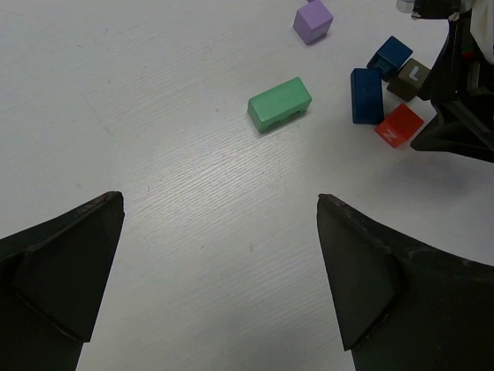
<question>How far forward is the blue brick near x=393, y=54, measured from the fingertips along where the gripper points in centimetres?</question>
<answer>24.0 cm</answer>
<question>How far the fingers are from the red-orange cube near x=401, y=123 in centimetres?</question>
<answer>27.3 cm</answer>
<question>From the tips of the fingers, how far forward along the approach axis is the green notched block near x=283, y=103 in centimetres?</question>
<answer>18.8 cm</answer>
<question>how far left-right is the green notched block near x=283, y=103 relative to the hand
Answer in centimetres.</question>
<answer>right: 5.8 cm</answer>
